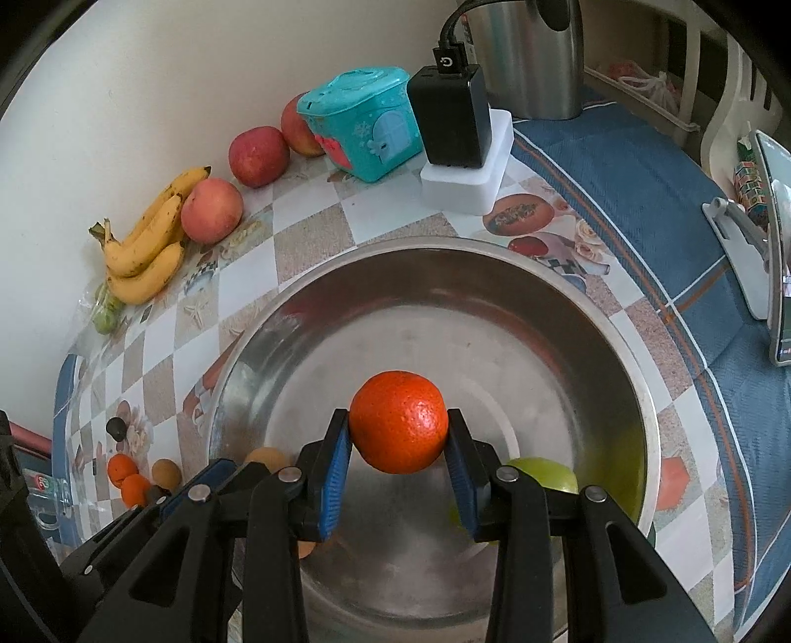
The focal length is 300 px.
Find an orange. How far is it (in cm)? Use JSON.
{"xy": [396, 414], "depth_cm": 9.9}
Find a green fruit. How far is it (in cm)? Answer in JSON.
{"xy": [550, 474], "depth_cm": 9.9}
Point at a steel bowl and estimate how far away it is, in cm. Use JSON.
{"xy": [539, 374], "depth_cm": 14.1}
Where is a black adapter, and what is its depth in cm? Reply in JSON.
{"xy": [446, 94], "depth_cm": 12.3}
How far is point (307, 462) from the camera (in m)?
0.09
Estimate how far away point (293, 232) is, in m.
0.24
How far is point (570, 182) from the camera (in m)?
0.18
